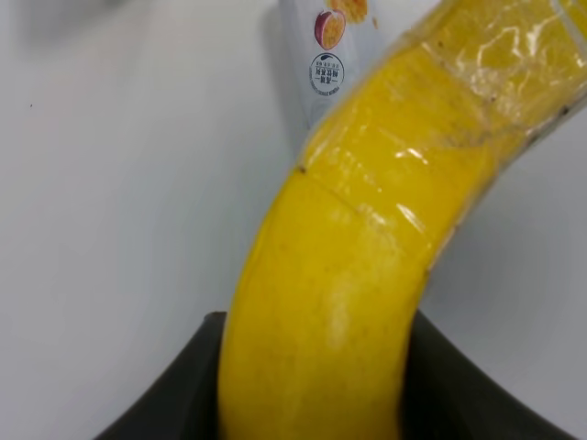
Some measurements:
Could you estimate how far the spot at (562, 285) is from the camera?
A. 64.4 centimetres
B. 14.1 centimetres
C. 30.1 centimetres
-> C.
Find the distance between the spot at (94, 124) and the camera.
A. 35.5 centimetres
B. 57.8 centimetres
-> A.
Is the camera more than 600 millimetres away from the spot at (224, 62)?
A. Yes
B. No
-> B.
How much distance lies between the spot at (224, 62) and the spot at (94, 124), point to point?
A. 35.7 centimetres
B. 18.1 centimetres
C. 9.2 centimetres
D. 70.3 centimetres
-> C.
